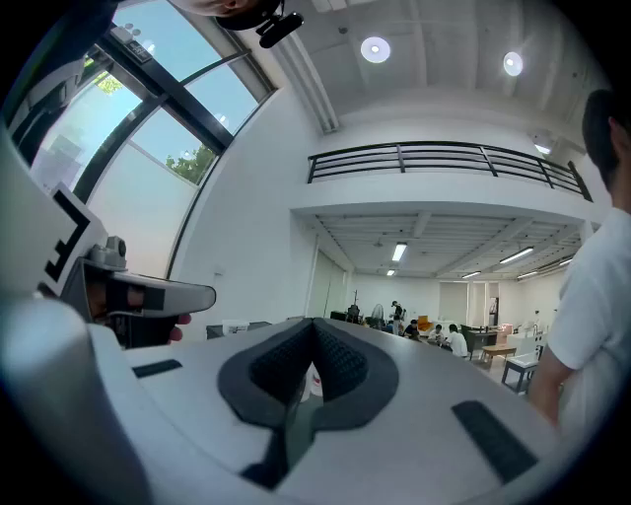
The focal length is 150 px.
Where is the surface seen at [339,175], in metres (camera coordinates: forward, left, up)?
(2.313, -0.404, 1.193)

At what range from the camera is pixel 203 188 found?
122.7cm

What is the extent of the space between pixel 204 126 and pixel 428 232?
3.818 m

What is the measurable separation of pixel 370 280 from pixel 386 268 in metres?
0.886

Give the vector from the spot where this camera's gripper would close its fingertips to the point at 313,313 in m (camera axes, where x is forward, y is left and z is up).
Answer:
(3.442, 0.052, -1.624)

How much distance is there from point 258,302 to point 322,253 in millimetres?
2464

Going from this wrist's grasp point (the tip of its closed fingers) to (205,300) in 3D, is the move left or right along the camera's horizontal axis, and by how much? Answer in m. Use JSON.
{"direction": "left", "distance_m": 0.085}

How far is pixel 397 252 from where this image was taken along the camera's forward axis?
2912 millimetres

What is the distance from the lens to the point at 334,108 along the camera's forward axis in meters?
2.601

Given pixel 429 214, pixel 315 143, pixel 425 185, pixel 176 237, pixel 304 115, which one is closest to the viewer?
pixel 176 237

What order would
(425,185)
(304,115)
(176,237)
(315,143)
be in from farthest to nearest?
(315,143), (304,115), (425,185), (176,237)

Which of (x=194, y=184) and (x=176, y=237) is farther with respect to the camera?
(x=194, y=184)

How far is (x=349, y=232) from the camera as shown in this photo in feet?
10.729

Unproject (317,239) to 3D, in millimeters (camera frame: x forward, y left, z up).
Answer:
(3265, -58, 167)

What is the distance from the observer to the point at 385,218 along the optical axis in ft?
8.008

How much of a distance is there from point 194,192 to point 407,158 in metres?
2.879

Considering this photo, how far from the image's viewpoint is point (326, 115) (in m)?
2.668

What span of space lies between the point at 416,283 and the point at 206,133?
22.736 ft

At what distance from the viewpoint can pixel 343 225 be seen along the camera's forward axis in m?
3.023

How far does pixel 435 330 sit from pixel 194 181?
21.084 ft

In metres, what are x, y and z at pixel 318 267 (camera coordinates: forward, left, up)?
(3.749, -0.092, -0.538)

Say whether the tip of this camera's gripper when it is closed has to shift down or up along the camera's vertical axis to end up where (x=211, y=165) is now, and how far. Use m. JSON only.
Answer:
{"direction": "up", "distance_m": 0.962}

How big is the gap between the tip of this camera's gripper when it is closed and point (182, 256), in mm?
1340

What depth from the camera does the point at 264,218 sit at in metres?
1.777

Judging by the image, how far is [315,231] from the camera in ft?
10.339

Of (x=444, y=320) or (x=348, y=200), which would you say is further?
(x=444, y=320)

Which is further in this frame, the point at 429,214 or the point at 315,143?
the point at 315,143
